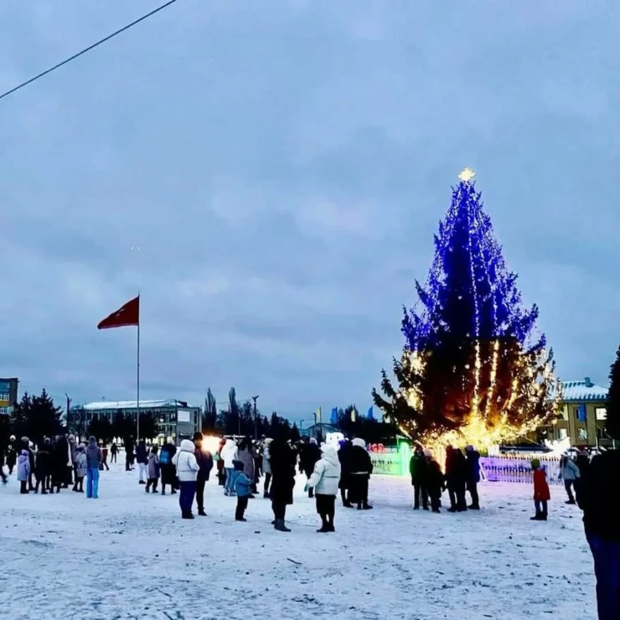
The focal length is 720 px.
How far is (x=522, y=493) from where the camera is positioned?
22312 millimetres

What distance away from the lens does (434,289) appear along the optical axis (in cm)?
3309

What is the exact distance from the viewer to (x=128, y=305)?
111 ft

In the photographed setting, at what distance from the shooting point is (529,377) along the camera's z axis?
3117 cm

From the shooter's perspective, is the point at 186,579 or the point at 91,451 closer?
the point at 186,579

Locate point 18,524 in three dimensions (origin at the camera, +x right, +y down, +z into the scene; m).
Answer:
(-5.38, 3.95, 13.33)

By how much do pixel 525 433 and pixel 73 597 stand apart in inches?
1044

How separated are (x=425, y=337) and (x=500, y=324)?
11.1 feet

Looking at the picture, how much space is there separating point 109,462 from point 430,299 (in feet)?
81.0

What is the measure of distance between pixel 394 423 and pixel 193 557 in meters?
27.3

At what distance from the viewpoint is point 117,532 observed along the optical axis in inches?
484

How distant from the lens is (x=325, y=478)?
12344mm

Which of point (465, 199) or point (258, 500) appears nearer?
point (258, 500)

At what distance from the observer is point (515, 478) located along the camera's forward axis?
27016 mm

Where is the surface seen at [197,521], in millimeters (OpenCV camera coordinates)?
(-2141, 4041, 13789)

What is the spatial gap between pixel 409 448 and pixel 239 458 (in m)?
18.3

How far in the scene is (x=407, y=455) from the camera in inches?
1264

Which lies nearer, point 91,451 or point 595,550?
point 595,550

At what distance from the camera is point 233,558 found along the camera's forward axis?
9.68 meters

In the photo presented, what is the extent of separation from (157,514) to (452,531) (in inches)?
243

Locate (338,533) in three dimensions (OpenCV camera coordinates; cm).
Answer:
(48, 381, 1229)

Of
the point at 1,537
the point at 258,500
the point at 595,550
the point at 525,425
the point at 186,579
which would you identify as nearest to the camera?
the point at 595,550

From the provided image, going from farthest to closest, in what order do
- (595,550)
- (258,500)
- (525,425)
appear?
(525,425), (258,500), (595,550)
